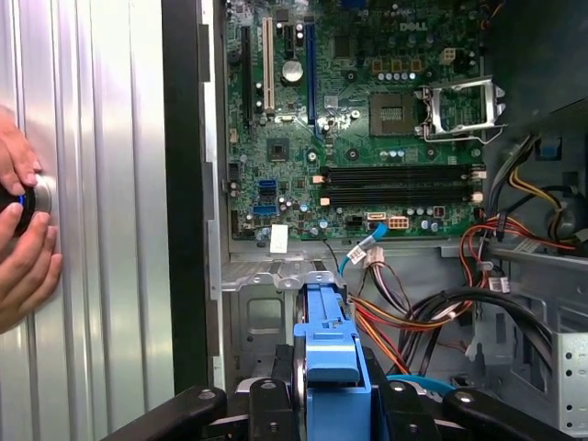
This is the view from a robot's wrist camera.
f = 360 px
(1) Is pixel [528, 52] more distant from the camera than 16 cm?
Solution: yes
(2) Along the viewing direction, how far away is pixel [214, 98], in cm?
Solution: Close to 20 cm.
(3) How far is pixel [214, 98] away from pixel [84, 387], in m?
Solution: I'd say 0.34 m.
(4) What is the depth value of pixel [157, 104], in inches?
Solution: I'd say 15 in.
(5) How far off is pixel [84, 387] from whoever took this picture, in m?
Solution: Its depth is about 0.37 m.
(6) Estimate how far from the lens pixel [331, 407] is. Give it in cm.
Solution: It's 11 cm away.
